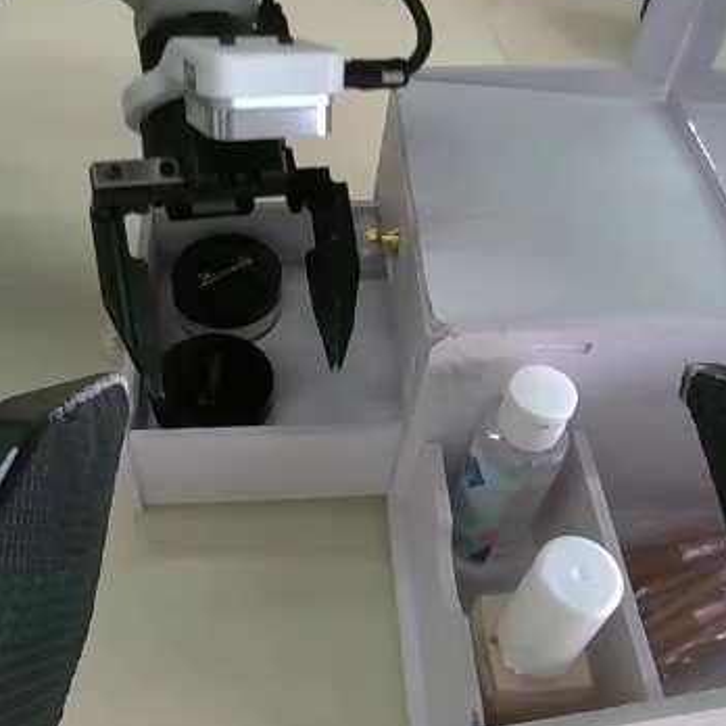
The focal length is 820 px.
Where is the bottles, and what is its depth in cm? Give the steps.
Location: (503, 482)
Edges: (471, 452), (551, 488)
Apparent size = sqrt((551 - 471)**2 + (488 - 452)**2) = 88 px
Real size ~ 3.1 cm
Depth = focal length * real size / apparent size = 820 * 3.1 / 88 = 28.9 cm
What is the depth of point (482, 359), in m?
0.277
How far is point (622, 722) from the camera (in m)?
0.226
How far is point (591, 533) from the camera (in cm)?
28.6
